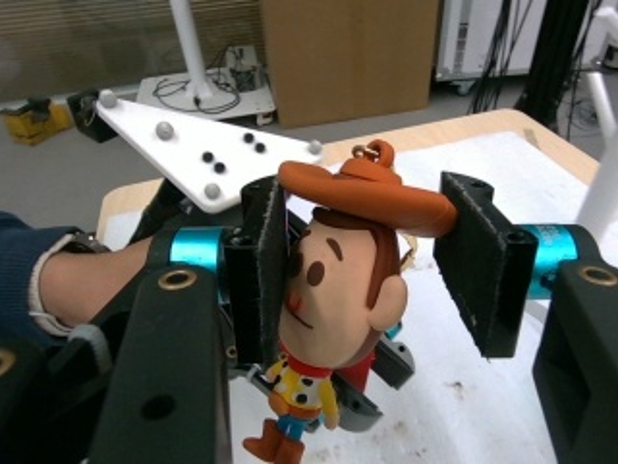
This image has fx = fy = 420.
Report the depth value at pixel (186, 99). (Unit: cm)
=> 203.2 cm
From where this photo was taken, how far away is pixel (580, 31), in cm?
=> 114.5 cm
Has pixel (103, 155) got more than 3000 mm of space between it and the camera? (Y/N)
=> N
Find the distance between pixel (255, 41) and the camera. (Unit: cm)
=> 239.4 cm
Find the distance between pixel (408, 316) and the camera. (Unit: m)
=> 0.329 m
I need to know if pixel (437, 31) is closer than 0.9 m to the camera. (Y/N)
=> N
